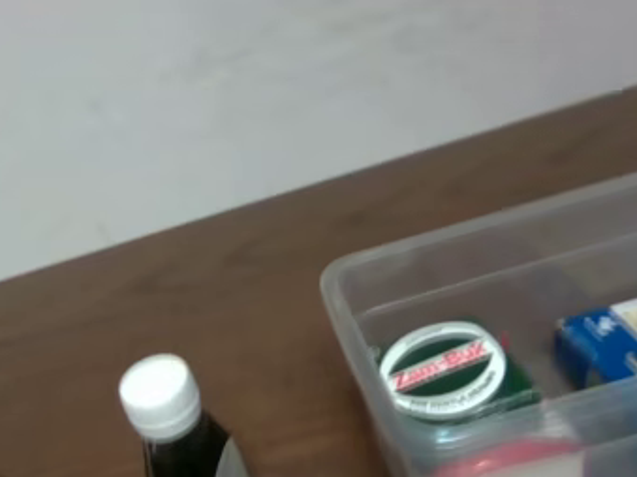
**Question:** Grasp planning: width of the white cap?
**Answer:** 2.9 cm.

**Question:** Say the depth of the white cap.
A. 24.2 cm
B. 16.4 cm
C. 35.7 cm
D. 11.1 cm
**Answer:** A.

